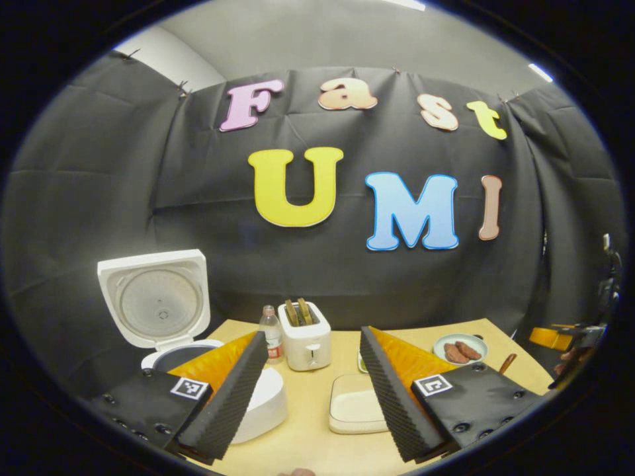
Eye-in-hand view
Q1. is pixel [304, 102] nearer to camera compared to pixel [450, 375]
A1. no

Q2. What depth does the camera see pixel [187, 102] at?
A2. 0.726 m

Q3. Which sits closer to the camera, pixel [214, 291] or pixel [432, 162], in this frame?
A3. pixel [432, 162]

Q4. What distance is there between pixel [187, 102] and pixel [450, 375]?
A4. 1.334 m

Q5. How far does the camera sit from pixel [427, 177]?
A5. 0.709 m

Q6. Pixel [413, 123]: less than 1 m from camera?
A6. yes

